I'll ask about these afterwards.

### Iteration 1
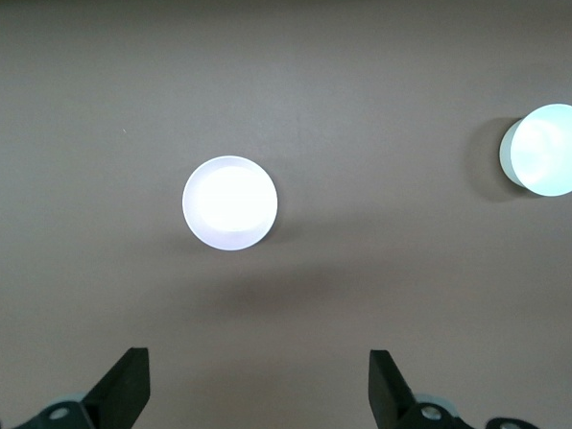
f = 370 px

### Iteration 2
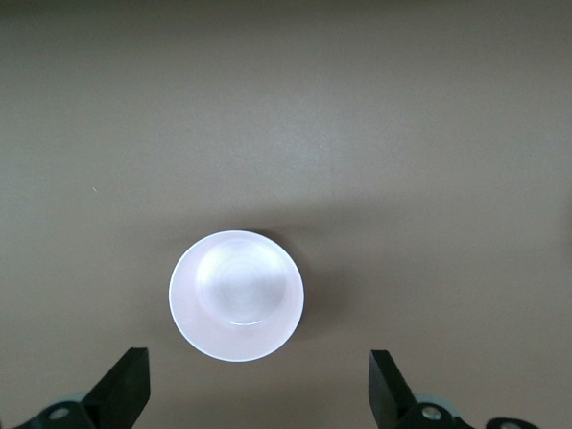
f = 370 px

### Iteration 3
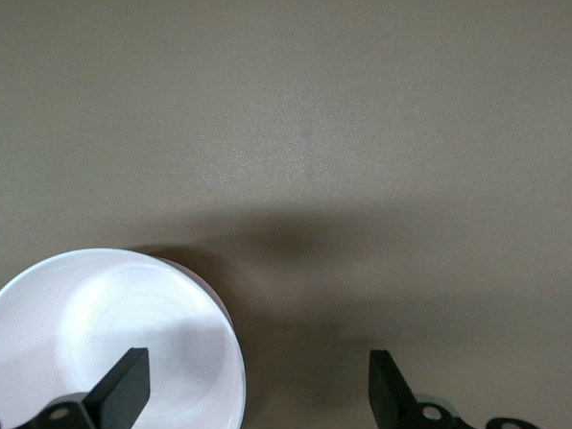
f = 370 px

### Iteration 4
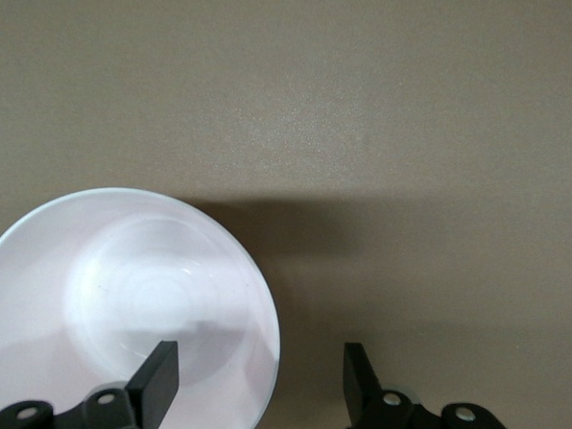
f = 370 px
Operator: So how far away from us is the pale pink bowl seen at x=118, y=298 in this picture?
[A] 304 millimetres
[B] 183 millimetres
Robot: B
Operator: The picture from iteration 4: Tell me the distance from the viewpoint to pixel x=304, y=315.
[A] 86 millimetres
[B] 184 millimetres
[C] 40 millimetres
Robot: B
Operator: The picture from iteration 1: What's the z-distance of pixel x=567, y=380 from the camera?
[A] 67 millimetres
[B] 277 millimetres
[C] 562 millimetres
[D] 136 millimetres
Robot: C
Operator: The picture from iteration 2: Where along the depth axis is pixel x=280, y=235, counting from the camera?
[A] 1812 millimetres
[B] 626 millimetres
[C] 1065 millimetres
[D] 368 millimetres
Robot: D
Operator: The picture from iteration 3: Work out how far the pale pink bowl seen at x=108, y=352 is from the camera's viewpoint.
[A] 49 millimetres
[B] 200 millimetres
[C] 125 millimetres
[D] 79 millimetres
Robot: B
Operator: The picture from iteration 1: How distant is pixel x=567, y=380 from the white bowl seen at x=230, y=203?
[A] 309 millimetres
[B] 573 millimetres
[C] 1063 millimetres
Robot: B
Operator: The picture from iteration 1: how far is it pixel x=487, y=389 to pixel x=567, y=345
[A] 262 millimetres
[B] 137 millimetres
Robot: B
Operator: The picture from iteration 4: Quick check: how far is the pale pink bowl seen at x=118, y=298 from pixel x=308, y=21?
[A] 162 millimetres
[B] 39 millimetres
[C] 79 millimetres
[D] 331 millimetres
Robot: A
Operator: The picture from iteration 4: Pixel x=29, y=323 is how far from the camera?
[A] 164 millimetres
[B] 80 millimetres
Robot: A
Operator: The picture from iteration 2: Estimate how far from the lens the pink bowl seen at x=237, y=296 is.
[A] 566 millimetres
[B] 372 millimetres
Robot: B
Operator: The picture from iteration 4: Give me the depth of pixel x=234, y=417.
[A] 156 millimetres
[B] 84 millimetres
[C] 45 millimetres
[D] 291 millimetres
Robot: A
